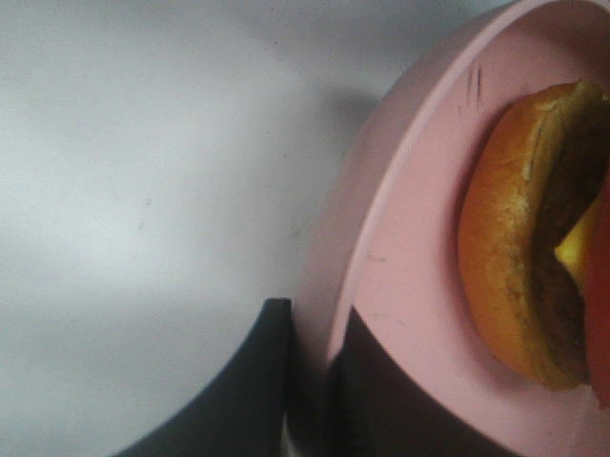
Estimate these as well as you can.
What's the spatial distance between the surface at (556, 135) and the surface at (233, 241) (cm)? A rough figure will do. -> approx. 14 cm
How far away from the viewer does the surface at (97, 252) sit (cm)? A rough figure will do. -> approx. 18 cm
How far are the surface at (97, 252) and the surface at (603, 144) from each other (cm)? A rough figure will do. -> approx. 18 cm
The surface at (79, 209) and the surface at (233, 241): which is further from the camera? -> the surface at (233, 241)
Roughly how far is the surface at (79, 209) from the surface at (460, 111) in the actual scene (cm)? A rough figure will do. -> approx. 14 cm
Looking at this photo, what's the depth of the surface at (460, 111) (cm)? A rough figure will do. -> approx. 15 cm
The surface at (603, 144) — depth (cm)? A rough figure will do. -> approx. 15 cm
